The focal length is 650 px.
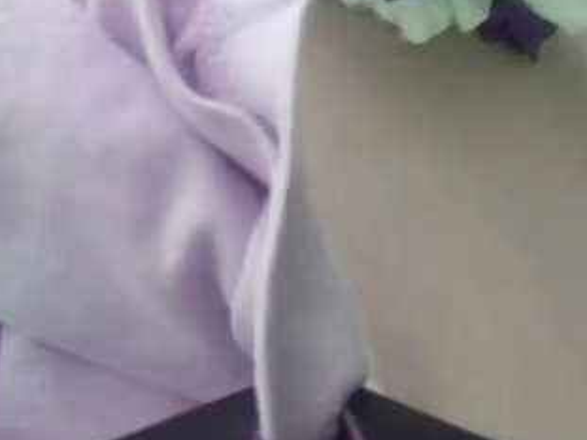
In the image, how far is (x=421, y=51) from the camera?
36.5 cm

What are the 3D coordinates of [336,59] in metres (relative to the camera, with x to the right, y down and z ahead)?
(0.022, -0.082, 0.326)

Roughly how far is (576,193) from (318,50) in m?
0.197

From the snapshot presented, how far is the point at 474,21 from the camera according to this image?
0.374m

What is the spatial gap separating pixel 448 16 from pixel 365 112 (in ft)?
0.304

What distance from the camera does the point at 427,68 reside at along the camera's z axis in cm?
36.1

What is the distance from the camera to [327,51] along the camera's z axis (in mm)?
324

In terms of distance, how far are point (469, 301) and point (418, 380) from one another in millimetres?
55

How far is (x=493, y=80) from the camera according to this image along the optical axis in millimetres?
394

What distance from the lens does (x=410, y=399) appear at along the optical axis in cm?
26.6

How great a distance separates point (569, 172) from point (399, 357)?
0.675 ft

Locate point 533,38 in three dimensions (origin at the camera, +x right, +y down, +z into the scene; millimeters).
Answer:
(162, -123, 408)

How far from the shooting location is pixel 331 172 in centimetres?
29.3

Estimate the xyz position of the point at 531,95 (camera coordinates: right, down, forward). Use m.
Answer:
(0.159, -0.084, 0.410)

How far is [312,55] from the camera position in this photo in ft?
1.039

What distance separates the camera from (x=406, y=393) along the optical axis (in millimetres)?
267
